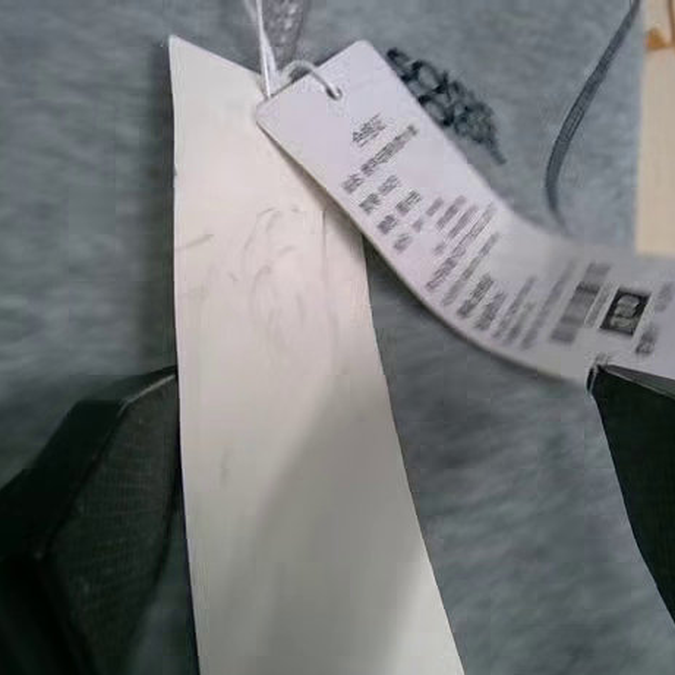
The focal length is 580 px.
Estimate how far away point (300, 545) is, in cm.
9.0
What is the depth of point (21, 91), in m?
0.097
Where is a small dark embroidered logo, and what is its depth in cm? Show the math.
Location: (456, 109)
Edges: (389, 53), (497, 142)
Span in pixels = √((497 − 389)² + (142 − 53)²) = 140 px
True span ≈ 4.0 cm
Distance from the camera = focal length × true span / span in pixels = 580 × 4.0 / 140 = 16.6 cm
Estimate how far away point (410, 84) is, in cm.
15.1
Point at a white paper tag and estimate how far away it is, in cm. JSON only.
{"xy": [557, 306], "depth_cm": 13.6}
